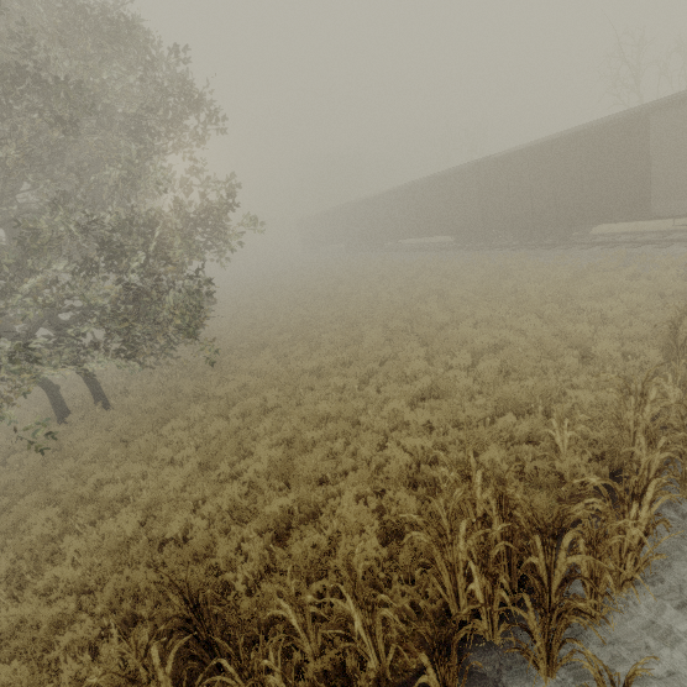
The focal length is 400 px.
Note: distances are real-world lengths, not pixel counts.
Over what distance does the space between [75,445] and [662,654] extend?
44.2 ft

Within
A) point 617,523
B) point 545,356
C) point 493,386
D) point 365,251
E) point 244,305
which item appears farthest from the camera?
point 365,251

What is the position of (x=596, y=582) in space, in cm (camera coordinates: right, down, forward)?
(268, 254, 419)

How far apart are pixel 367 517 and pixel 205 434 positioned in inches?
246

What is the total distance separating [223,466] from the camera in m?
8.47

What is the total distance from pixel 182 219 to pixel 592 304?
518 inches

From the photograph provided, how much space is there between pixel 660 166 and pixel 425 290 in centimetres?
1068

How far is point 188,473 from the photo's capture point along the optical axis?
8.80m

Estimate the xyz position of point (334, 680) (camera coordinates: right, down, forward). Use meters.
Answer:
(-0.11, 3.84, 4.49)

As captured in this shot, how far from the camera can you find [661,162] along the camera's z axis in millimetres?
16380

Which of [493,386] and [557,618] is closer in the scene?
[557,618]

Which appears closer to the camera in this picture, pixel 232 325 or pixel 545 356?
pixel 545 356

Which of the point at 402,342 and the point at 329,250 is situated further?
the point at 329,250

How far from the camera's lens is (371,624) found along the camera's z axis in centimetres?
407

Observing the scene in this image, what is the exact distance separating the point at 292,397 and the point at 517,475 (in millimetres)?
6464

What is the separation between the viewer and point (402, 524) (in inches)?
242

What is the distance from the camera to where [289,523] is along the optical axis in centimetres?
702

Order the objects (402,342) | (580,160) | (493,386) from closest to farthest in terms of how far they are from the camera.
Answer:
(493,386) < (402,342) < (580,160)

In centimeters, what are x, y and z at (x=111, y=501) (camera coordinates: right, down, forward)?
(-521, 354, 884)

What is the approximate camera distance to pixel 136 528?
750cm

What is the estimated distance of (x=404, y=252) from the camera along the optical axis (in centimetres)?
3183

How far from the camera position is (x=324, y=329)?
56.8 ft

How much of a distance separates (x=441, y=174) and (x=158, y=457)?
21.9 m
